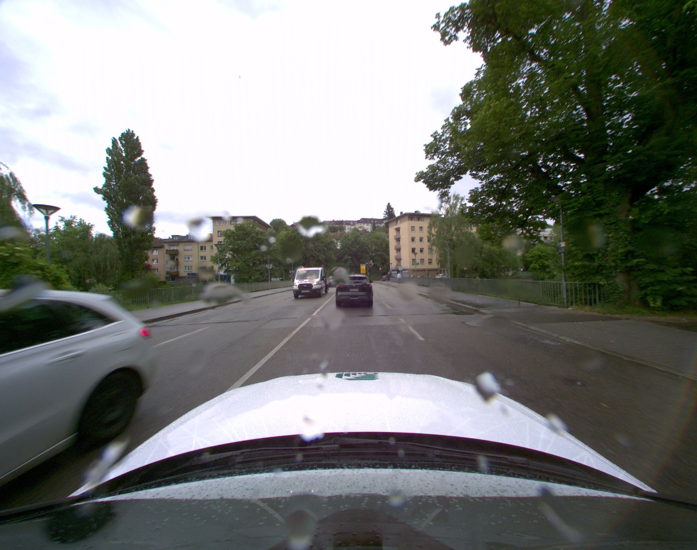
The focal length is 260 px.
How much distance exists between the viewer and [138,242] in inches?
2204

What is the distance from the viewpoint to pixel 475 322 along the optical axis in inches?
326

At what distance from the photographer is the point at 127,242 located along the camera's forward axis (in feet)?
180

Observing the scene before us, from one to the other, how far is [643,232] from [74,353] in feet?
44.9

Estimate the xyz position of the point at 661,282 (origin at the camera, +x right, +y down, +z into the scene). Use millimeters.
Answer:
(9643, 290, 8169)

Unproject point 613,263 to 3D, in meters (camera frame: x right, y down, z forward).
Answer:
(8.91, -0.34, 8.94)

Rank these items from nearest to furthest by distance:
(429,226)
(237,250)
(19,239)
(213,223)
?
(19,239) < (237,250) < (429,226) < (213,223)

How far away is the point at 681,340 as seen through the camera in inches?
213

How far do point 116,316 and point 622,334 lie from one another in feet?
30.5

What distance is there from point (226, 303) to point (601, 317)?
17.7 m

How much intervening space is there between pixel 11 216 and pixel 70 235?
60.8 meters

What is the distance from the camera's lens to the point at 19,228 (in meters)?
11.7

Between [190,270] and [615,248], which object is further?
[190,270]

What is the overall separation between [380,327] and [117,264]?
64944 mm

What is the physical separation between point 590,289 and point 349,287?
9.12 metres

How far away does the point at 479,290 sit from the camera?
16.7m

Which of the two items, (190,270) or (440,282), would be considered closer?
(440,282)

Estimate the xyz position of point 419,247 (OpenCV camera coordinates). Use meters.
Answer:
(17.63, -6.81, 69.35)

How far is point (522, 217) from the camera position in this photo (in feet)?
49.9

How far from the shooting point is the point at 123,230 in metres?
54.4

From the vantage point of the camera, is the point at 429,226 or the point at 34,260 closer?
the point at 34,260

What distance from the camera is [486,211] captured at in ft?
46.4

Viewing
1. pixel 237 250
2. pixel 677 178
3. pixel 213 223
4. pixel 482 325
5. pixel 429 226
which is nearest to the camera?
pixel 482 325
